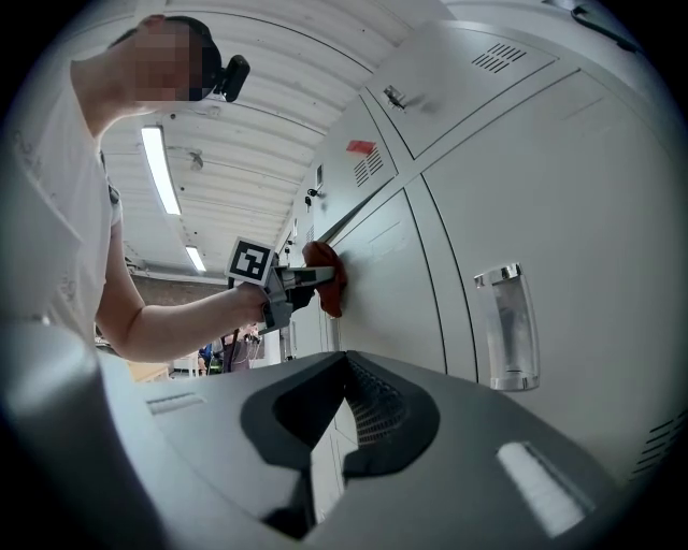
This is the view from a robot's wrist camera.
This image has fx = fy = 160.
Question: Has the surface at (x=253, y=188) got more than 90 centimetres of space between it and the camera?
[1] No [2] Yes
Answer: 2

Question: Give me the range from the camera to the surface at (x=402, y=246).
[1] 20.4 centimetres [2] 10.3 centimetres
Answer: 1

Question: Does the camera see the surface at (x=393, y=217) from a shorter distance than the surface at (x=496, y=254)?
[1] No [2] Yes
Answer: 1

